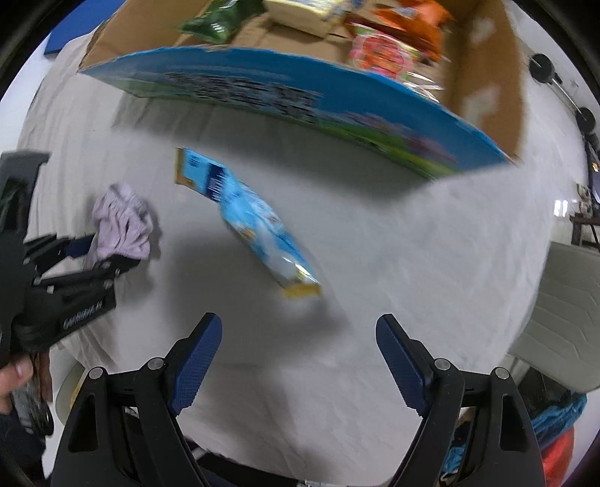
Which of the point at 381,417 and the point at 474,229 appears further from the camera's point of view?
the point at 381,417

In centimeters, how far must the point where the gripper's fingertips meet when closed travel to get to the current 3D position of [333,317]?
6.3

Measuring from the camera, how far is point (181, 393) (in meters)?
0.061

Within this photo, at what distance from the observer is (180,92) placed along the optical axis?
0.141 meters

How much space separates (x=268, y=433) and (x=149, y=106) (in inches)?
15.63

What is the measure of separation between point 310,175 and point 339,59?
0.351ft

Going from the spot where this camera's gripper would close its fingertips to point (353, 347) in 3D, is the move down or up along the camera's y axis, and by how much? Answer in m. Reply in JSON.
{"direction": "down", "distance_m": 0.050}

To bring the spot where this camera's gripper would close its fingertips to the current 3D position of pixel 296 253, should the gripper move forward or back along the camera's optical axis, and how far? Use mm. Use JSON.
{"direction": "forward", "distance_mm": 37}

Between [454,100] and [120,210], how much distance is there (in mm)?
314

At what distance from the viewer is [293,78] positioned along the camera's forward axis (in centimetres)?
8.9

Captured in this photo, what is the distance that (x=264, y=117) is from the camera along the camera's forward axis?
16.1 centimetres

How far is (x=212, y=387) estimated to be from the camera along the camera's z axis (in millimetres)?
208

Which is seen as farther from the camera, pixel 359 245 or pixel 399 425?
pixel 399 425

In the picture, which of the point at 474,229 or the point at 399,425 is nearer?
the point at 474,229

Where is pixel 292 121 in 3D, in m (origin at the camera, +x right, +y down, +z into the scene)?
(-0.009, -0.098, 0.157)

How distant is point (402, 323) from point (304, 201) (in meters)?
0.133

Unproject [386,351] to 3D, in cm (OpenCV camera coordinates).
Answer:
(3.7, 4.6, 9.2)

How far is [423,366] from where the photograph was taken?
65 millimetres

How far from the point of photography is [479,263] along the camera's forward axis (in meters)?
0.170

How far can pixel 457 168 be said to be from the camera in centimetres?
11.4

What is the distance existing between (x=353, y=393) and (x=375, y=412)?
0.156ft

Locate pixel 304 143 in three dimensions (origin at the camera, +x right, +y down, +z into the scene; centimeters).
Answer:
(0.0, -8.1, 16.3)

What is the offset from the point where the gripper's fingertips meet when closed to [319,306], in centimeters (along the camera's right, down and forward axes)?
(1.1, 1.1, 5.5)

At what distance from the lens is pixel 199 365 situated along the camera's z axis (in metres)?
0.082

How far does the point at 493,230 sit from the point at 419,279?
0.096 m
